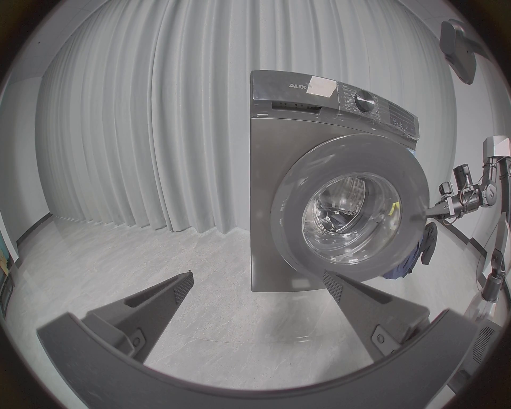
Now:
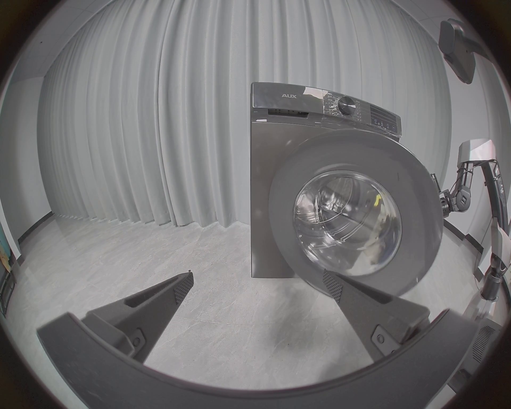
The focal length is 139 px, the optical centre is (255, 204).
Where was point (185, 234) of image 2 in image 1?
[181, 240]
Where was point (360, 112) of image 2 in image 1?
[378, 110]
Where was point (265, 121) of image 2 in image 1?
[267, 115]
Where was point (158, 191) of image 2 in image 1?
[153, 195]
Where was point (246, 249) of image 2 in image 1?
[245, 258]
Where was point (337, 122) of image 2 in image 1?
[354, 120]
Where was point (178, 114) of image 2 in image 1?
[173, 112]
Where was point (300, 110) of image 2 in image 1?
[310, 104]
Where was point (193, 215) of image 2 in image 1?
[190, 220]
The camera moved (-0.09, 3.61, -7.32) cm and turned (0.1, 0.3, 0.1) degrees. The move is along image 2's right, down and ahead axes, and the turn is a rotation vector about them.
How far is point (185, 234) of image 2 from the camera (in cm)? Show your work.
Match in image 1: (181, 240)
Lens distortion: too large to triangulate
Estimated depth ≈ 102.4 cm
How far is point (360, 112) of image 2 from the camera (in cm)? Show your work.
Match in image 1: (378, 110)
Lens distortion: too large to triangulate
Estimated depth ≈ 33.1 cm
